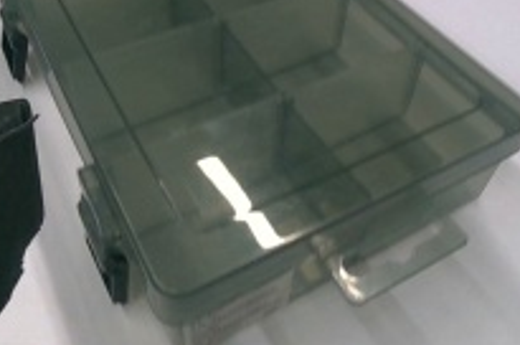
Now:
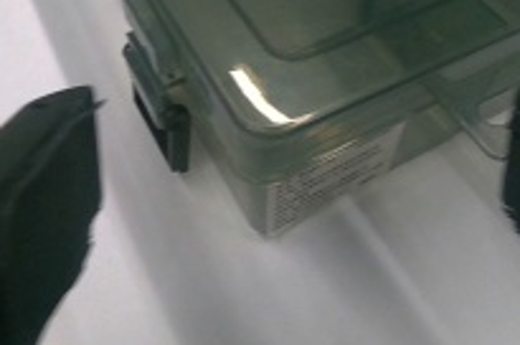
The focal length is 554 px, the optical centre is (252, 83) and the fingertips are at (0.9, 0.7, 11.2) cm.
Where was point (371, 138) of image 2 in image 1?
[266, 284]
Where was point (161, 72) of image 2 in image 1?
[103, 231]
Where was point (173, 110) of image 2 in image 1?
[114, 259]
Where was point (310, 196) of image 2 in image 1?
[221, 328]
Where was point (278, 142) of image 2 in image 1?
[186, 299]
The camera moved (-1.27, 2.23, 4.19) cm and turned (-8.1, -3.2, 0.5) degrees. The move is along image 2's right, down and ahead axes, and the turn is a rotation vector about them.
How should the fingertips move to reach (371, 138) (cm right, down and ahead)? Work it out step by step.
In image 1: (266, 284)
Lens distortion: small
Corrected for the turn = (266, 284) rotated by (8.1, 3.2, -0.5) degrees = (297, 199)
Shift in x = 297 - 371 = -74 px
Pixels from centre = 297 - 252 = 45 px
Depth = (focal length × move right - pixels from centre × move ahead) / shift = (554 × (-1.27) - 45 × 4.19) / (-74) = (-703.58 - 188.55) / (-74) = -892.13 / (-74) = 12.1 cm
Right of the camera = (x - centre x) × depth / focal length = (371 - 252) × 12.1 / 554 = 2.6 cm
Down from the camera = (y - centre y) × depth / focal length = (138 - 83) × 12.1 / 554 = 1.2 cm
Offset = (right, down, depth) - fingertips = (2.6, 1.2, 12.1) - (0.9, 0.7, 11.2) = (1.7, 0.5, 0.9) cm
Is that point where the fingertips would close? maybe
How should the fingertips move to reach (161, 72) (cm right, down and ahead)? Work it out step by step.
In image 1: (103, 231)
Lens distortion: small
Corrected for the turn = (103, 231) rotated by (8.1, 3.2, -0.5) degrees = (140, 149)
Shift in y = 149 - 72 = 77 px
Pixels from centre = 149 - 83 = 66 px
Depth = (focal length × move down - pixels from centre × move ahead) / shift = (554 × 2.23 - 66 × 4.19) / 77 = (1235.42 - 276.54) / 77 = 958.88 / 77 = 12.5 cm
Right of the camera = (x - centre x) × depth / focal length = (161 - 252) × 12.5 / 554 = -2.1 cm
Down from the camera = (y - centre y) × depth / focal length = (72 - 83) × 12.5 / 554 = -0.2 cm
Offset = (right, down, depth) - fingertips = (-2.1, -0.2, 12.5) - (0.9, 0.7, 11.2) = (-3.0, -0.9, 1.3) cm
Is that point where the fingertips would close? maybe
